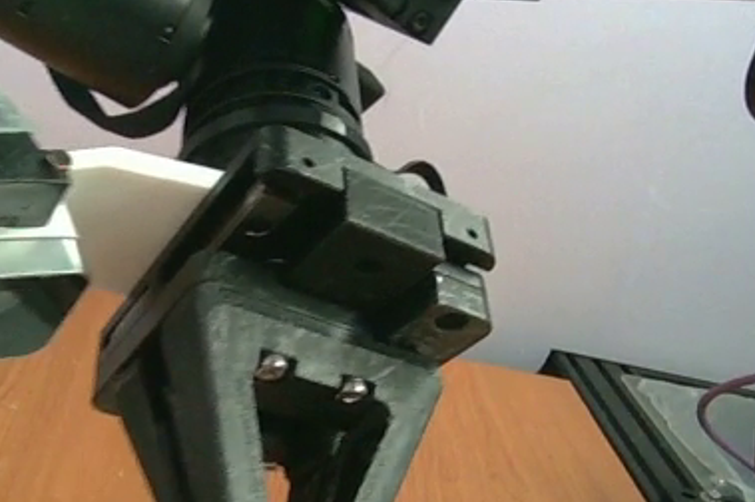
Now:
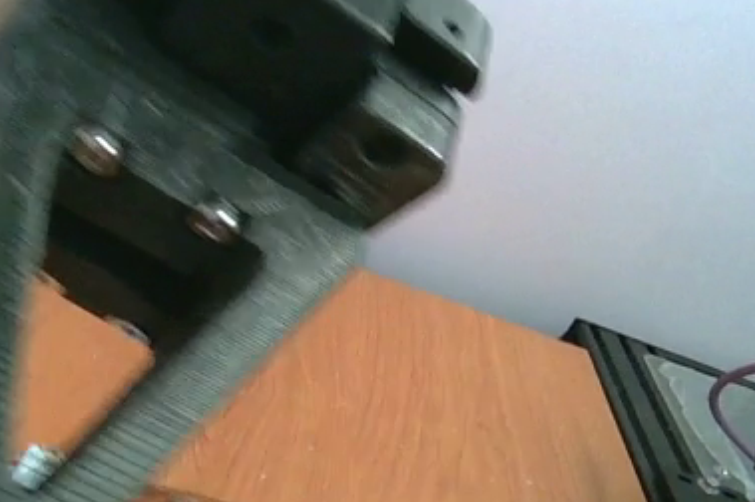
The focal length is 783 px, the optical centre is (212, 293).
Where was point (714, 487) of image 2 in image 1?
[716, 498]
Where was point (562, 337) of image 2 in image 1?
[542, 370]
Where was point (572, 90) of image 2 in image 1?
[516, 143]
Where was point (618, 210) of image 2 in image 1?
[574, 245]
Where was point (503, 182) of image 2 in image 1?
hidden
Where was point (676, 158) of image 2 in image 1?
[618, 191]
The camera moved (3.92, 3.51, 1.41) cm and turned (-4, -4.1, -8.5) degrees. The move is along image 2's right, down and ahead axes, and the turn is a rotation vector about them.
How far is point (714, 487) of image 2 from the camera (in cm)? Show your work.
Match in image 1: (716, 498)
Lens distortion: small
With the camera's turn undone = (716, 498) rotated by (4, 4.1, 8.5) degrees = (754, 527)
Parallax in x = 754 - 714 = 40 px
Pixels from centre = 754 - 212 = 542 px
Depth = (focal length * move right - pixels from centre * move ahead) / parallax = (783 * 3.92 - 542 * 1.41) / 40 = (3069.36 - 764.22) / 40 = 2305.14 / 40 = 57.6 cm
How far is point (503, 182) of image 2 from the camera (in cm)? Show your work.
Match in image 1: hidden, so can't triangulate
Estimated depth ~ 72.0 cm
